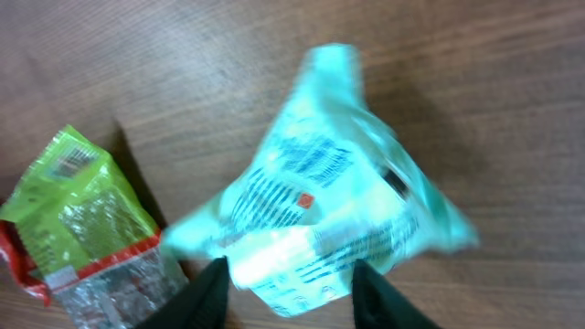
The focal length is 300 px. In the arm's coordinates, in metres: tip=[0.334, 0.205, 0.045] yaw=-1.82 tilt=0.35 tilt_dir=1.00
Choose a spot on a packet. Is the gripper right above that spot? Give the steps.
Packet: at (345, 202)
Going straight down, the gripper lands at: (290, 269)
Error right in the picture ≈ 0.015 m
Error up in the picture ≈ 0.022 m
Picture right, in the arm's axes = (cos(yaw), sin(yaw)) = (cos(-1.82), sin(-1.82)) = (-0.247, -0.969)
Picture up, in the arm's axes = (-sin(yaw), cos(yaw)) = (0.969, -0.247)
Move = error right · picture right + error up · picture up = 0.015 · (-0.247, -0.969) + 0.022 · (0.969, -0.247) = (0.018, -0.020) m
Target = tip + move = (0.334, 0.205) + (0.018, -0.020) = (0.352, 0.185) m
Length of the move = √(0.018² + (-0.020)²) = 0.027 m
Lined up (within 0.02 m)? 0.027 ≥ 0.02, so no
